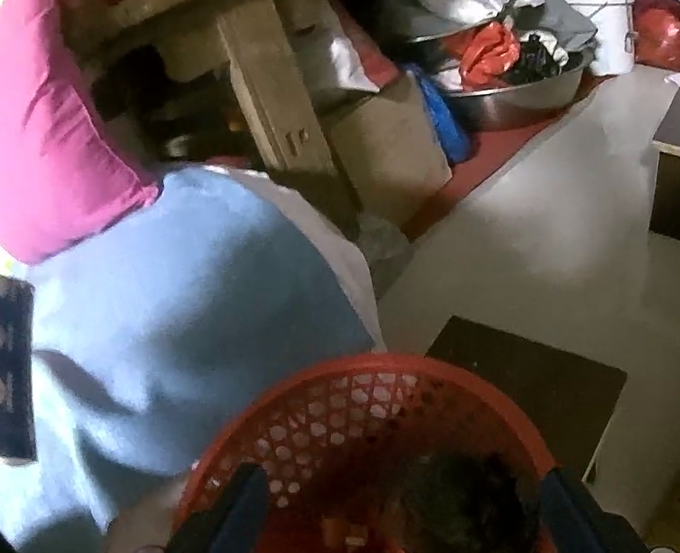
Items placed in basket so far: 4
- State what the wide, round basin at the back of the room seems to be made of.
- The basin seems to be made of metal.
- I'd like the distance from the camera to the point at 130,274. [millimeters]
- 377 mm
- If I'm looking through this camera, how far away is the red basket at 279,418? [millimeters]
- 297 mm
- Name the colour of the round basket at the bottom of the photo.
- The round basket is red.
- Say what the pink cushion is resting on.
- The pink cushion is resting on a light blue cloth surface.
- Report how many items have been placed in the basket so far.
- So far, 4 items have been placed in the basket.
